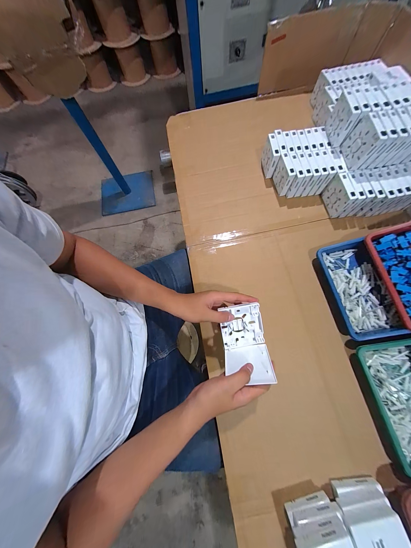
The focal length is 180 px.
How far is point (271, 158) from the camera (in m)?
0.562
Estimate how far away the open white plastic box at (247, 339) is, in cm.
35.9
